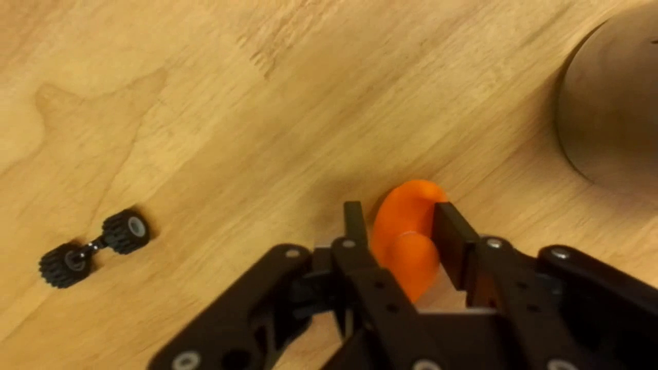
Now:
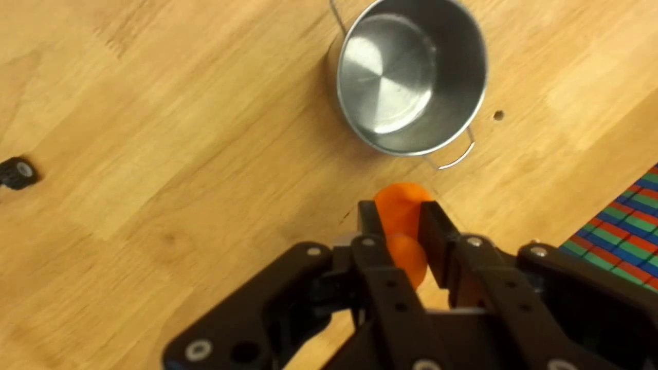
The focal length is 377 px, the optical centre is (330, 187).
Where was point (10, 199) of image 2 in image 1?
[114, 262]
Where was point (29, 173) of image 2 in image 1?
[141, 233]
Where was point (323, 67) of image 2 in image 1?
[553, 88]
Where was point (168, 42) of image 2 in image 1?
[335, 55]
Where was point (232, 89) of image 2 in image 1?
[414, 120]
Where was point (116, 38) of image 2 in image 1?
[265, 50]
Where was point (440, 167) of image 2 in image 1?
out of view
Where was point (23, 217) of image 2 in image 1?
[128, 285]
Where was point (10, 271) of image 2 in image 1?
[107, 351]
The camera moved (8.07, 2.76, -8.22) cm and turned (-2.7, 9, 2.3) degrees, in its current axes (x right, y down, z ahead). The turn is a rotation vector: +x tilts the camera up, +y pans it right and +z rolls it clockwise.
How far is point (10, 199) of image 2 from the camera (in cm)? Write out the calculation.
Match in image 1: (114, 262)
Lens distortion: small
Corrected for the turn = (114, 262) rotated by (2.7, -9, -2.3) degrees = (33, 262)
Disparity in y = 262 - 199 = 63 px
Pixels from centre = 262 - 187 = 75 px
Depth = (focal length · move down - pixels from centre · move ahead) / disparity = (377 · 2.76 - 75 · (-8.22)) / 63 = (1040.52 - (-616.5)) / 63 = 1657.02 / 63 = 26.3 cm
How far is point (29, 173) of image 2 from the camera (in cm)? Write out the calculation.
Match in image 1: (141, 233)
Lens distortion: small
Corrected for the turn = (141, 233) rotated by (2.7, -9, -2.3) degrees = (63, 228)
Disparity in y = 228 - 173 = 55 px
Pixels from centre = 228 - 187 = 41 px
Depth = (focal length · move down - pixels from centre · move ahead) / disparity = (377 · 2.76 - 41 · (-8.22)) / 55 = (1040.52 - (-337.02)) / 55 = 1377.54 / 55 = 25.0 cm
